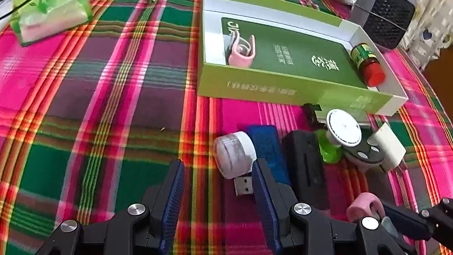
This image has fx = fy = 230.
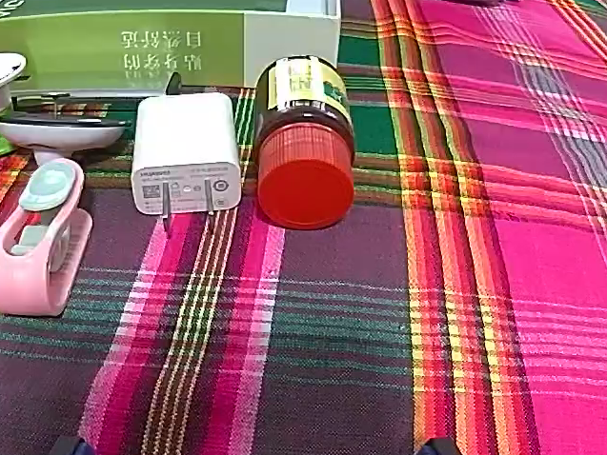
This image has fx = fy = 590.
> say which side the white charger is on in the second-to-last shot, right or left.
right
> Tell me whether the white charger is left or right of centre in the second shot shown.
left
